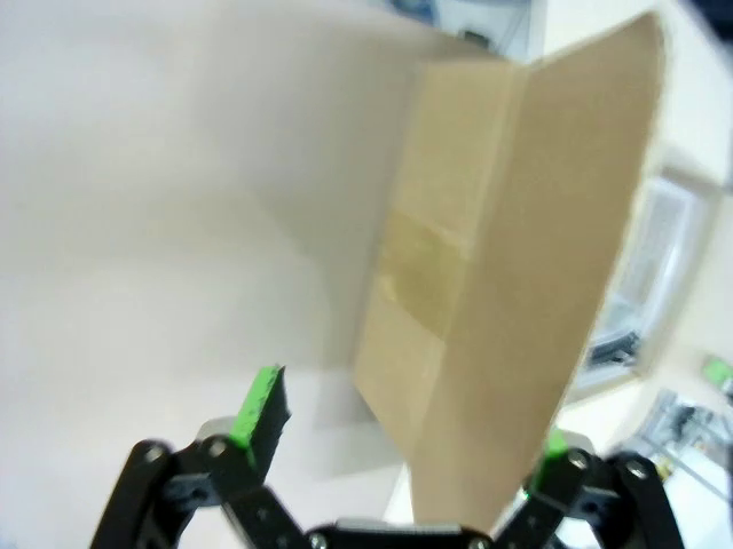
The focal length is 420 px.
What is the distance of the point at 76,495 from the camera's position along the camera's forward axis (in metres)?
0.278

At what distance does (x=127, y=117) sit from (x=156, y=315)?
0.130 m

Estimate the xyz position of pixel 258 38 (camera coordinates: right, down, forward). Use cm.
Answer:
(-6.4, -14.3, 21.1)

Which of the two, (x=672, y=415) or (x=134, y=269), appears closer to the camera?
(x=134, y=269)

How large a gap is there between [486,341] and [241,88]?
19.4cm

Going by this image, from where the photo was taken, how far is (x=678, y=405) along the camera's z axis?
1.346m

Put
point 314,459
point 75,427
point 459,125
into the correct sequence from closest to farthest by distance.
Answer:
point 459,125 → point 75,427 → point 314,459

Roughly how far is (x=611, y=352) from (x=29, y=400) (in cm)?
49.9

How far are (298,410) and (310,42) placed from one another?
0.280 meters

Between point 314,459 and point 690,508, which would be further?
point 690,508

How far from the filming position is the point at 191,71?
8.06 inches

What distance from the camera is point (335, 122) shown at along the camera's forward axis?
0.831 feet

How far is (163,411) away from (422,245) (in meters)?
0.230

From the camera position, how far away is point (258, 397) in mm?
120

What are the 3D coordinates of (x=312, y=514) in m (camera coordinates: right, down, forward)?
(-0.061, 0.261, 0.411)

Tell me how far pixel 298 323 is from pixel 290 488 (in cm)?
19.4

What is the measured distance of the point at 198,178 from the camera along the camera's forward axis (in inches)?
9.20

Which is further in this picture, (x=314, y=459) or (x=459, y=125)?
(x=314, y=459)

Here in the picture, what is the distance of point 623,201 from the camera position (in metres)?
0.096

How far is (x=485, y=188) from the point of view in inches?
7.61

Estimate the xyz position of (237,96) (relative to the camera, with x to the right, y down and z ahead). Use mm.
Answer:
(-76, -109, 222)

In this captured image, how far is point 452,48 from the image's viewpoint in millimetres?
259

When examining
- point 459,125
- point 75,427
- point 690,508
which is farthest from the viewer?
point 690,508
